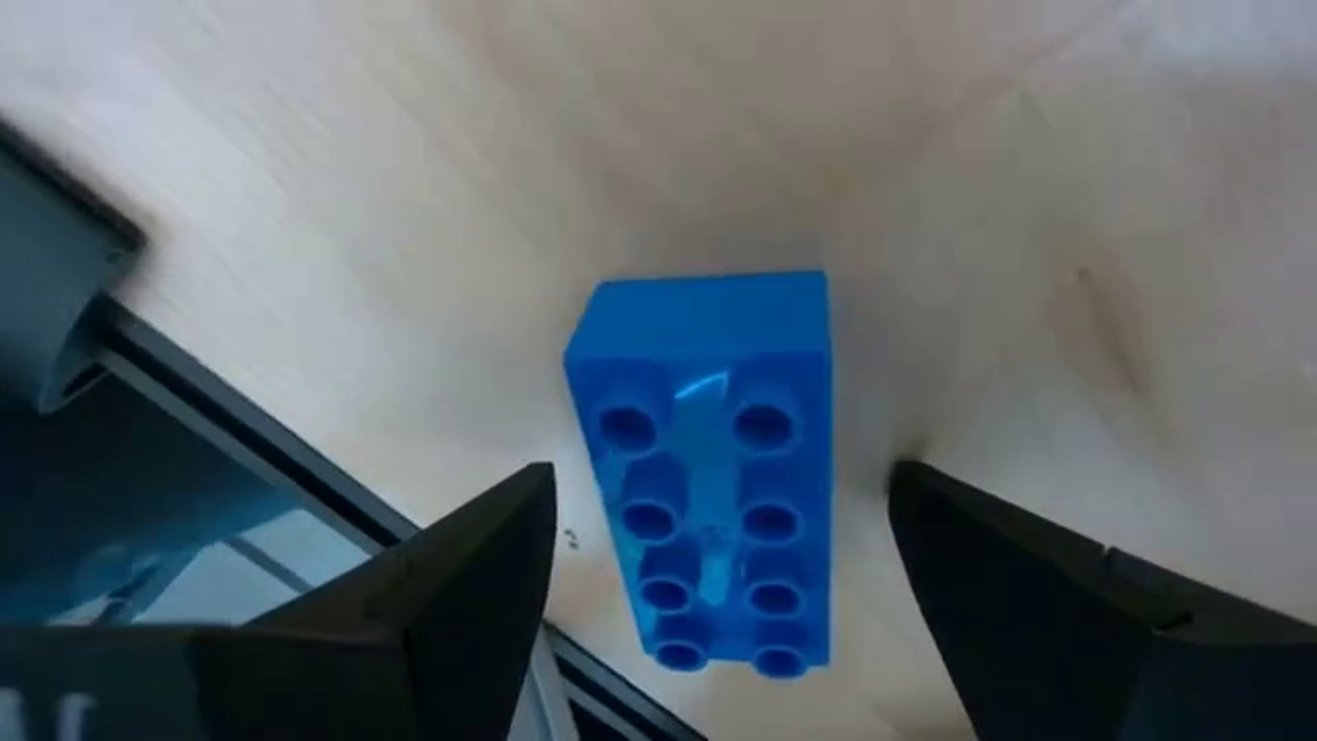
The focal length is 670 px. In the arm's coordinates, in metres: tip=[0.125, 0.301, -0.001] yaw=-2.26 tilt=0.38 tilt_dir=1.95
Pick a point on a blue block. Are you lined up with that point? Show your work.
Blue block: pixel (710, 474)
Going straight down, the gripper lands at: (725, 487)
Offset right in the image: about -0.001 m
Offset up in the image: about 0.022 m
Image right, in the arm's axes = (cos(yaw), sin(yaw)) = (cos(-2.26), sin(-2.26)) = (-0.636, -0.772)
Image up, in the arm's axes = (-sin(yaw), cos(yaw)) = (0.772, -0.636)
Move = offset right * image right + offset up * image up = -0.001 * (-0.636, -0.772) + 0.022 * (0.772, -0.636) = (0.018, -0.013) m
Target = tip + move = (0.125, 0.301) + (0.018, -0.013) = (0.143, 0.288) m
Length of the move = sqrt(0.018^2 + (-0.013)^2) = 0.022 m
Lined up (within 0.02 m)? 0.022 >= 0.02, so no
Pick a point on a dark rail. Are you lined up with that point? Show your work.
Dark rail: pixel (291, 464)
Going straight down, the gripper lands at: (725, 487)
Offset right in the image: about -0.070 m
Offset up in the image: about 0.003 m
Image right, in the arm's axes = (cos(yaw), sin(yaw)) = (cos(-2.26), sin(-2.26)) = (-0.636, -0.772)
Image up, in the arm's axes = (-sin(yaw), cos(yaw)) = (0.772, -0.636)
Move = offset right * image right + offset up * image up = -0.070 * (-0.636, -0.772) + 0.003 * (0.772, -0.636) = (0.047, 0.052) m
Target = tip + move = (0.125, 0.301) + (0.047, 0.052) = (0.172, 0.353) m
Length of the move = sqrt(0.047^2 + 0.052^2) = 0.070 m
Lined up (within 0.02 m)? 0.070 >= 0.02, so no
